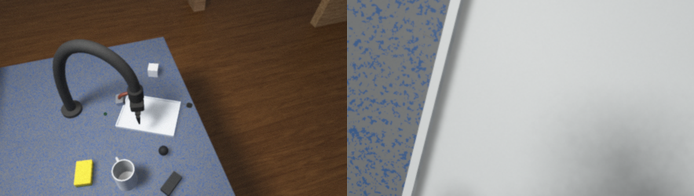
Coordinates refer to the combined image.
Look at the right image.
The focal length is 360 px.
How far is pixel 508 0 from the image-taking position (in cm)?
15.2

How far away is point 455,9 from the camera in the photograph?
143mm

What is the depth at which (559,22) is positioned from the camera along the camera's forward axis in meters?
0.154

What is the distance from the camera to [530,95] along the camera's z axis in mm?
161

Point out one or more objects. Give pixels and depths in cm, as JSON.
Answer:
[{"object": "tray", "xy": [615, 102], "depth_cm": 16.3}]

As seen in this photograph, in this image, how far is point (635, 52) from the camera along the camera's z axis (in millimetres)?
157

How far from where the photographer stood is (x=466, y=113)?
16.3cm

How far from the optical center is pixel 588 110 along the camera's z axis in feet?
0.535
